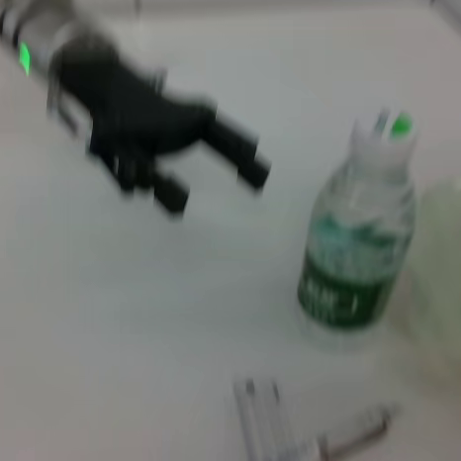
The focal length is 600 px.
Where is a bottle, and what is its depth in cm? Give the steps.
Location: (362, 216)
Opposite edges: (312, 213), (413, 231)
Apparent span = sqrt((413 - 312)^2 + (231 - 213)^2) = 103 px
Physical span ≈ 5.6 cm
Distance = focal length * physical span / apparent span = 600 * 5.6 / 103 = 32.6 cm
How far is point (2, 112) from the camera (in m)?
0.602
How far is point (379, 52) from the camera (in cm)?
68.9
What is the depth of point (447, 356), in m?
0.401
